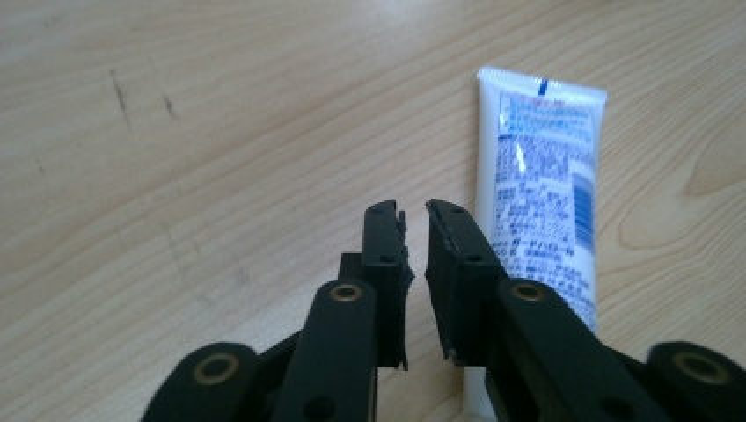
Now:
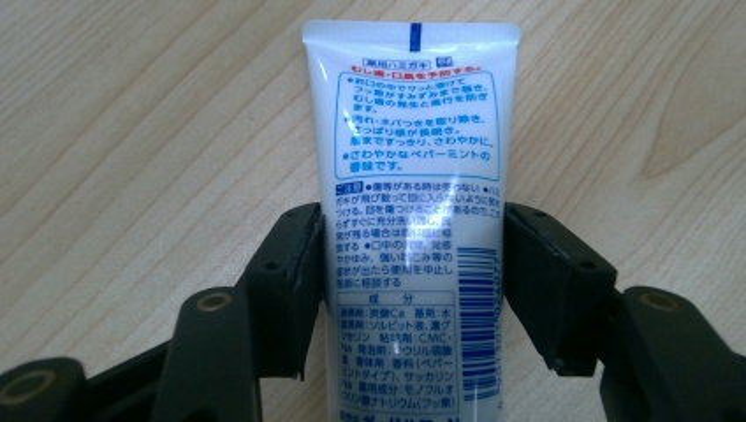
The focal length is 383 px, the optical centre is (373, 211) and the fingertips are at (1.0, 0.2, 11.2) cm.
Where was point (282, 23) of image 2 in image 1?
[461, 70]
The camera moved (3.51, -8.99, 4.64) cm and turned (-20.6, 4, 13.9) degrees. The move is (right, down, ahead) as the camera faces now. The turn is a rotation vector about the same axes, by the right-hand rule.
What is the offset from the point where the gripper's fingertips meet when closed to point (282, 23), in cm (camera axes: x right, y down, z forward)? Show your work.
Same point in image 1: (461, 70)
Lens distortion: small
With the camera's turn undone = (461, 70) rotated by (20.6, -4, -13.9) degrees = (387, -135)
Parallax in y = -135 - 23 = -158 px
Pixels from centre = -135 - 211 = -346 px
Depth = (focal length * move down - pixels from centre * move ahead) / parallax = (383 * (-8.99) - (-346) * 4.64) / (-158) = (-3443.17 - (-1605.44)) / (-158) = -1837.73 / (-158) = 11.6 cm
Right of the camera = (x - centre x) * depth / focal length = (282 - 373) * 11.6 / 383 = -2.8 cm
Down from the camera = (y - centre y) * depth / focal length = (23 - 211) * 11.6 / 383 = -5.7 cm
Offset = (right, down, depth) - fingertips = (-2.8, -5.7, 11.6) - (1.0, 0.2, 11.2) = (-3.8, -5.9, 0.4) cm
Between the fingers? no
